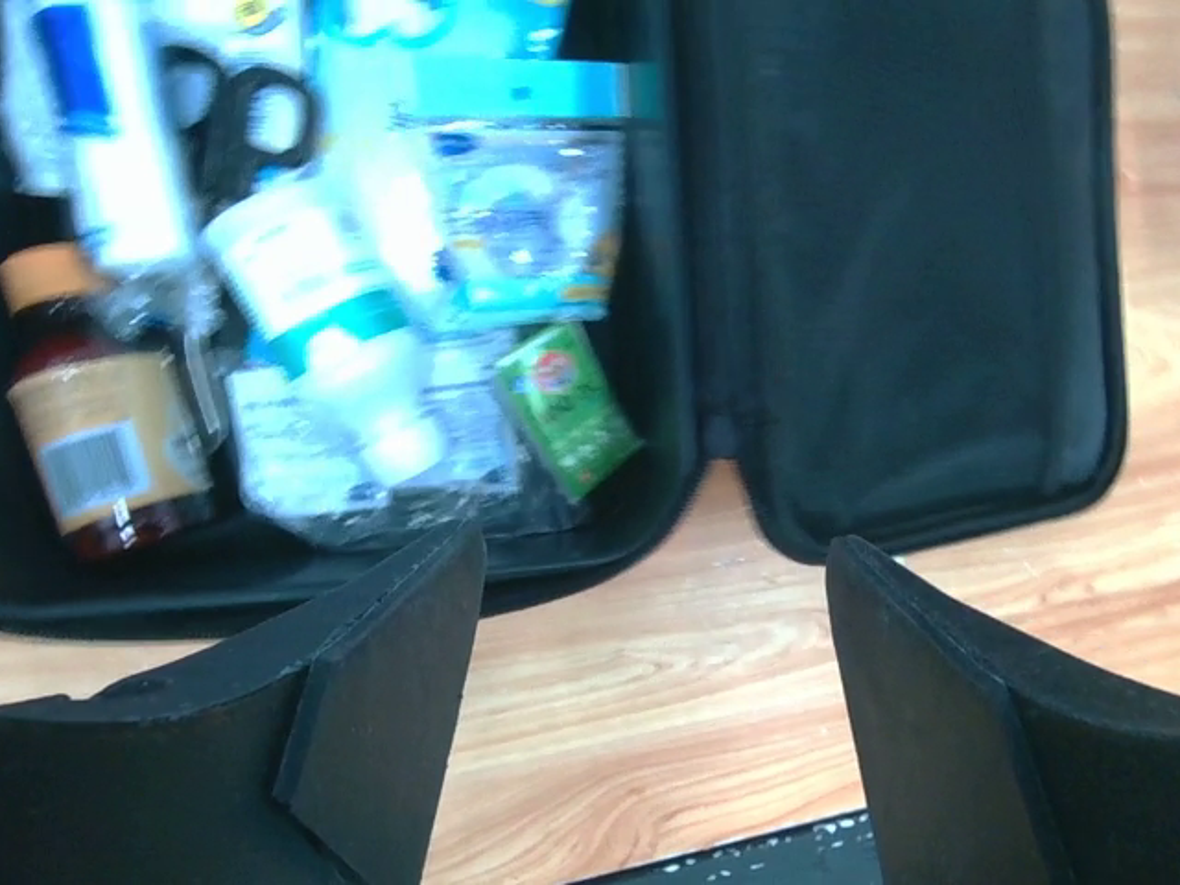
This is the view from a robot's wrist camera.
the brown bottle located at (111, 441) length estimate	9.9 cm
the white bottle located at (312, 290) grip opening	4.2 cm
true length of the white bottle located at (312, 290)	10.0 cm
